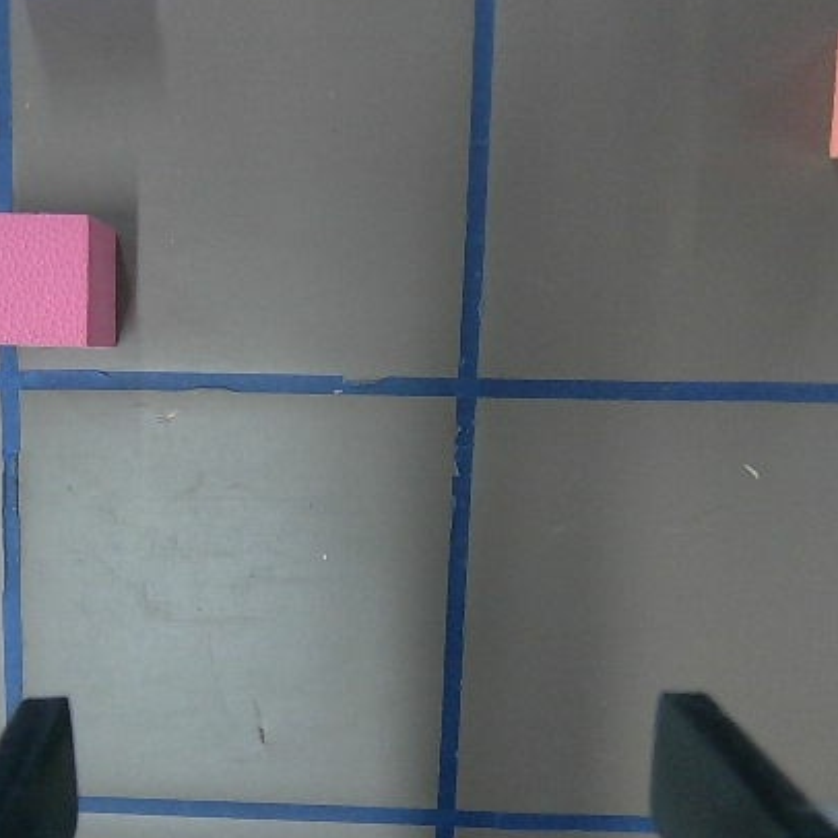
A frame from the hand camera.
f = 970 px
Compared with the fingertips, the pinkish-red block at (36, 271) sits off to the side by five inches left.
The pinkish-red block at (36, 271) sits seventeen inches from the camera.
